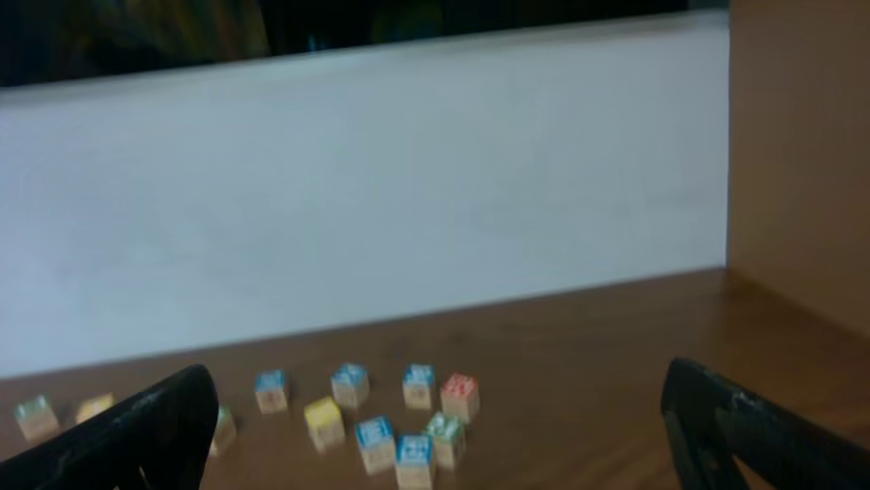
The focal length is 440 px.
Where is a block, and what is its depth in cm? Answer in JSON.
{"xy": [375, 441], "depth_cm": 39.4}
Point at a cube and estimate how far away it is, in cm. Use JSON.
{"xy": [321, 413], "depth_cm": 43.9}
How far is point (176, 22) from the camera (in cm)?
55.5
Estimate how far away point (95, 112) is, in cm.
53.6
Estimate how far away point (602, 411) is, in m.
0.439
